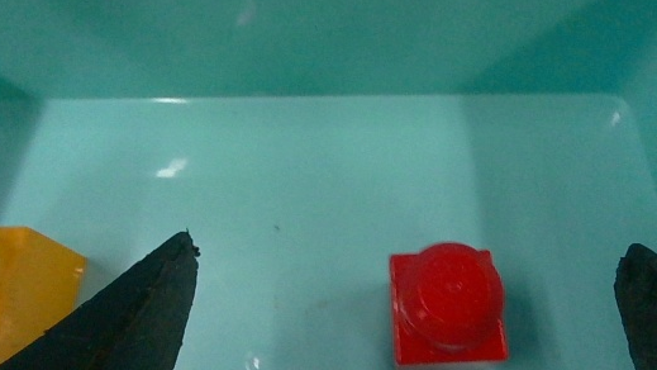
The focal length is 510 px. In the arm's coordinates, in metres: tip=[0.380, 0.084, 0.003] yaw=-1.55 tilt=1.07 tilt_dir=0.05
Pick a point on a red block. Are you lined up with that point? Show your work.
Red block: at (448, 307)
Going straight down, the gripper lands at: (405, 291)
Offset right in the picture ≈ 0.010 m
Offset up in the picture ≈ -0.004 m
Picture right, in the arm's axes = (cos(yaw), sin(yaw)) = (cos(-1.55), sin(-1.55)) = (0.021, -1.000)
Picture up, in the arm's axes = (-sin(yaw), cos(yaw)) = (1.000, 0.021)
Move = offset right × picture right + offset up × picture up = 0.010 × (0.021, -1.000) + (-0.004) × (1.000, 0.021) = (-0.004, -0.010) m
New position = tip + move = (0.380, 0.084) + (-0.004, -0.010) = (0.376, 0.074) m
Distance to move = √((-0.004)² + (-0.010)²) = 0.011 m
Lined up (within 0.02 m)? 0.011 < 0.02, so yes
